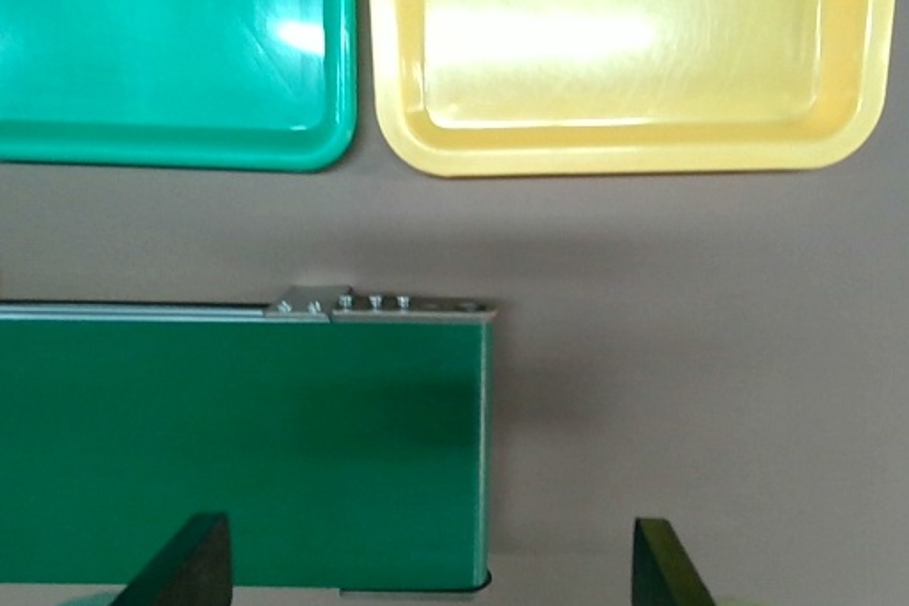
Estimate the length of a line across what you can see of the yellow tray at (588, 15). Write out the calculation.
Actual span ~ 26.4 cm
Edges: (373, 15), (892, 15)
Apparent span = 892 - 373 = 519 px
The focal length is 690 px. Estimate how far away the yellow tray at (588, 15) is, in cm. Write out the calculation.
Depth = focal length * actual span / apparent span = 690 * 26.4 / 519 = 35.1 cm
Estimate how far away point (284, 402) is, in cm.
34.8
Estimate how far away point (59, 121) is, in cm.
38.3
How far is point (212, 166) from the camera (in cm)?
37.0
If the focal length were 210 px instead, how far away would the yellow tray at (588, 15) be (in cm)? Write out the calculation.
Depth = focal length * actual span / apparent span = 210 * 26.4 / 519 = 10.7 cm
